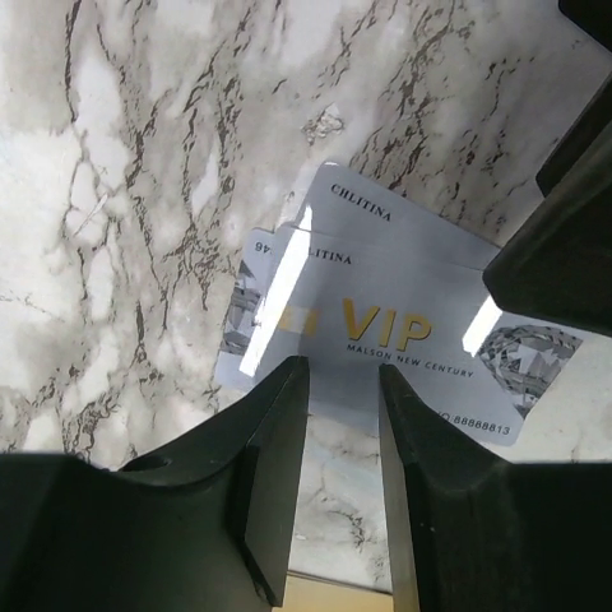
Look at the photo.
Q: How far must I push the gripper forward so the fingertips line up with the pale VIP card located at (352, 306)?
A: 1.5 cm.
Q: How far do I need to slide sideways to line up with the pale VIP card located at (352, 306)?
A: Right 0.4 cm.
